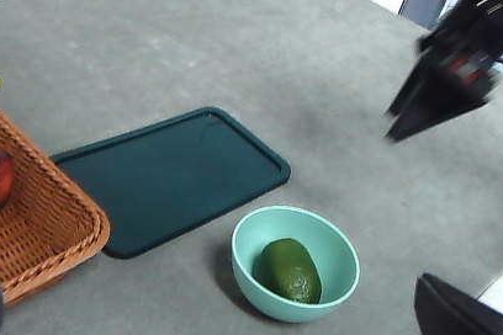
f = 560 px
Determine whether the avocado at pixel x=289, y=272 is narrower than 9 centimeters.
yep

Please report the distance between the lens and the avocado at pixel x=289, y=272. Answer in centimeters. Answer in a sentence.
The distance from the camera to the avocado at pixel x=289, y=272 is 51.0 centimeters.

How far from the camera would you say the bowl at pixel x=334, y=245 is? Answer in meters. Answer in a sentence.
Seen from the camera, the bowl at pixel x=334, y=245 lies at a depth of 0.551 meters.

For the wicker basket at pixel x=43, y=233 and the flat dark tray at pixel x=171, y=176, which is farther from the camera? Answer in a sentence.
Comparing how far the wicker basket at pixel x=43, y=233 and the flat dark tray at pixel x=171, y=176 are from the camera, the farther is the flat dark tray.

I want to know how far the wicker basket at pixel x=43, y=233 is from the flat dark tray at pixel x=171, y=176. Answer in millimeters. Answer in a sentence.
Taking depth into account, the wicker basket at pixel x=43, y=233 and the flat dark tray at pixel x=171, y=176 are 173 millimeters apart.

